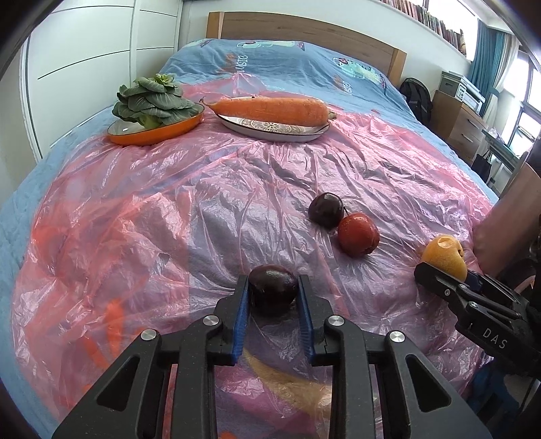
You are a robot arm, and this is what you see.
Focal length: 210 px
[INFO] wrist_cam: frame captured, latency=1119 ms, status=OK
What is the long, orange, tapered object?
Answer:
The long, orange, tapered object is a carrot.
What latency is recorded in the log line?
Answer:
The recorded latency is 1119 ms.
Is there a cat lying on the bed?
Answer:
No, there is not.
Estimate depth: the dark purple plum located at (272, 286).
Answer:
0.106 metres.
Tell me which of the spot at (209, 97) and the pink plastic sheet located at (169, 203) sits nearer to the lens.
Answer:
The pink plastic sheet located at (169, 203).
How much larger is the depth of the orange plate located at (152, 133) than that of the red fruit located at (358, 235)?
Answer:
0.086 metres.
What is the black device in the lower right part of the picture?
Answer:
A camera
